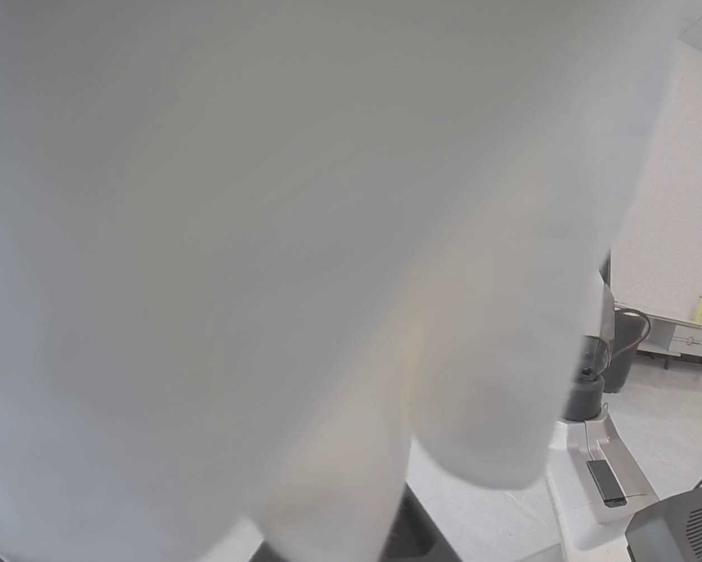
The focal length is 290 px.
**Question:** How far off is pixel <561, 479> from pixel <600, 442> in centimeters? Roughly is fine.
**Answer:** 10 centimeters

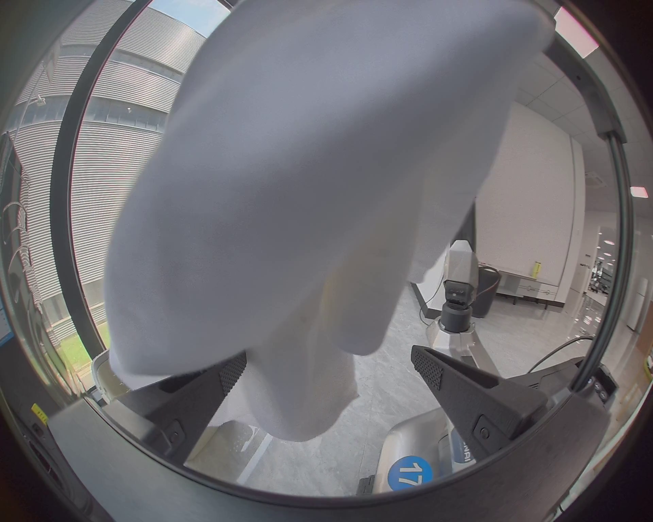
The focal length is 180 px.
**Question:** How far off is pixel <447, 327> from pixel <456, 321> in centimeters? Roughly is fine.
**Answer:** 3 centimeters

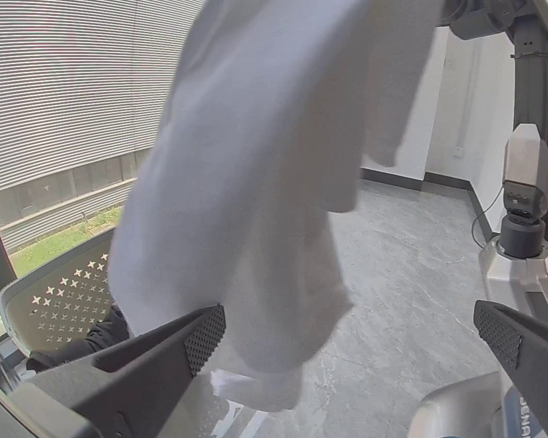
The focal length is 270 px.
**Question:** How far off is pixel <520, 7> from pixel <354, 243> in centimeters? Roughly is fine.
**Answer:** 111 centimeters

